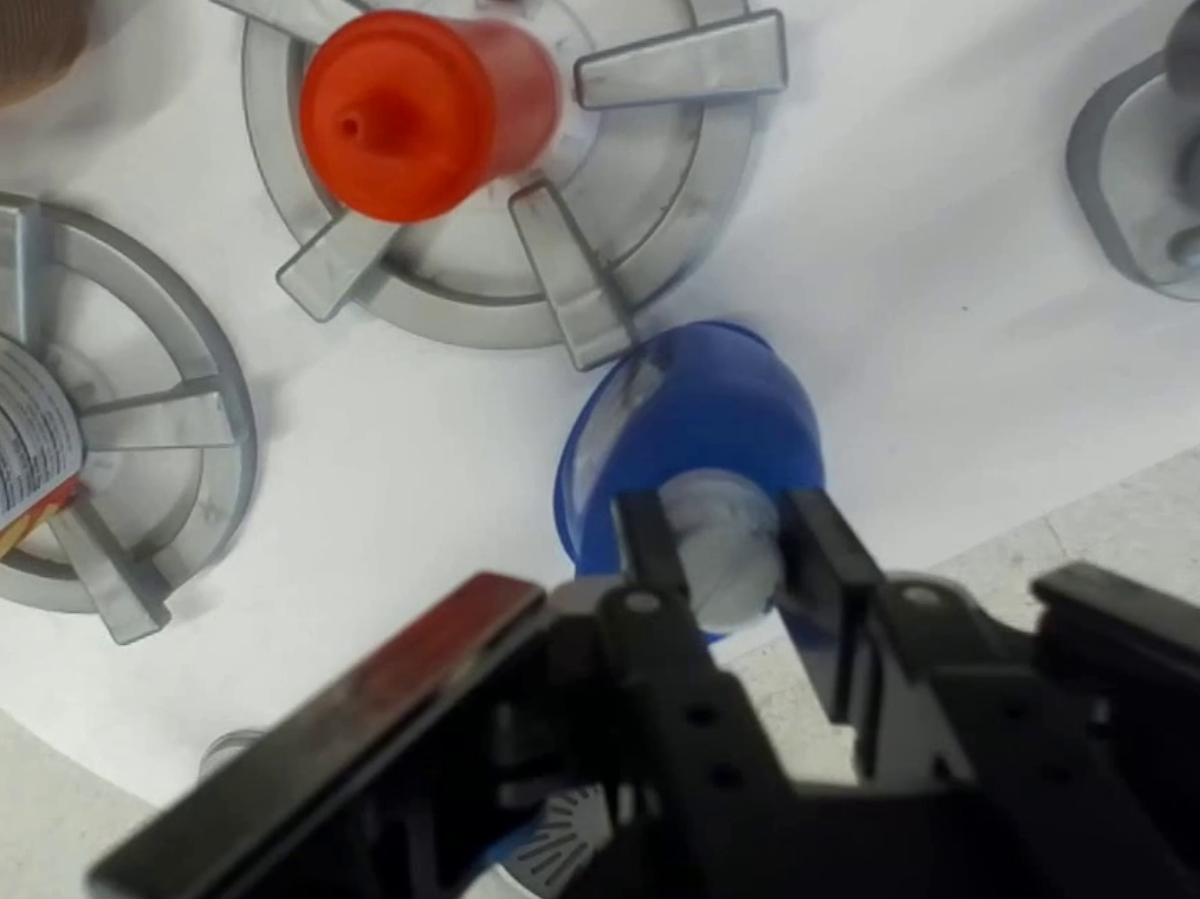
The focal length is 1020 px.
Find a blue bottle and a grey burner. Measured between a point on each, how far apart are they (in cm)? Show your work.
Blue bottle: pixel (698, 425), depth ≈ 20.3 cm
Grey burner: pixel (581, 237), depth ≈ 25.1 cm
Gap across the image ≈ 5.3 cm
Depth gap = 25.1 - 20.3 = 4.8 cm
Straight-line distance = sqrt(gap across the image^2 + depth gap^2) = sqrt(5.3^2 + 4.8^2) = 7.2 cm
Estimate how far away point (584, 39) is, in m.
0.250
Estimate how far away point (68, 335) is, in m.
0.295
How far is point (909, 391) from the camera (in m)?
0.274
